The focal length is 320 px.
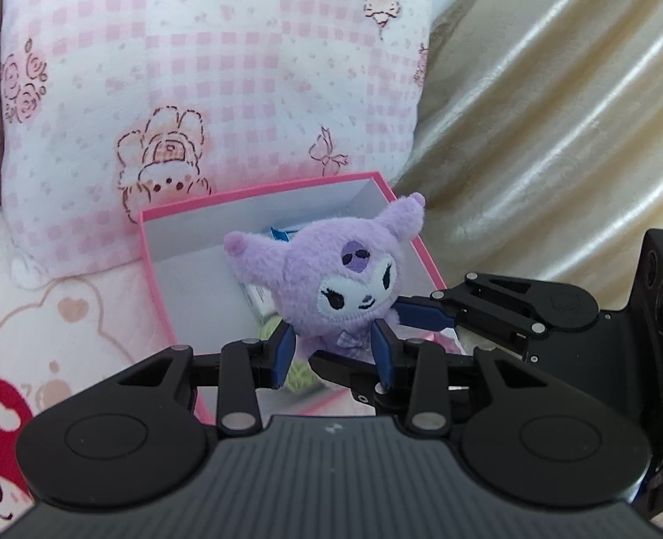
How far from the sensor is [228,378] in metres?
0.078

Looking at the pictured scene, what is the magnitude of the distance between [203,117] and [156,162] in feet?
0.220

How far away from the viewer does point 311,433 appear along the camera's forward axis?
0.181 ft

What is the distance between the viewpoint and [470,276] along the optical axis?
0.613 feet

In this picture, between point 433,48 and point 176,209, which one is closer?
point 176,209

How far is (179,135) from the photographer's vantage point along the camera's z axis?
275mm

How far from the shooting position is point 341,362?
0.497 feet

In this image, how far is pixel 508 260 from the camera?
60.5 centimetres

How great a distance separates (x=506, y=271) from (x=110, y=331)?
683mm

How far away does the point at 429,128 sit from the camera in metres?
0.678

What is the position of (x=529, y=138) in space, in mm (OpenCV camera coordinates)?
(401, -258, 527)

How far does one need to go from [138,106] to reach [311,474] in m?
0.314

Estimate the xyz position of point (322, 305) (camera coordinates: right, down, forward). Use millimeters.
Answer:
(-4, 17, 150)

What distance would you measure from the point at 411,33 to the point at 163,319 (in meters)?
0.493

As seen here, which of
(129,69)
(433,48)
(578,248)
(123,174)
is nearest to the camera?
(129,69)

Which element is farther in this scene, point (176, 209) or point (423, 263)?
point (423, 263)

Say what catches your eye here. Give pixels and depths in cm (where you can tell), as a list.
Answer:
- purple plush toy (345, 279): 15.2 cm
- pink checked pillow (198, 92): 26.7 cm
- bedsheet (46, 322)
- open pink box (259, 192): 30.5 cm

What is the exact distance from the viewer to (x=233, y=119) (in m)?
0.309
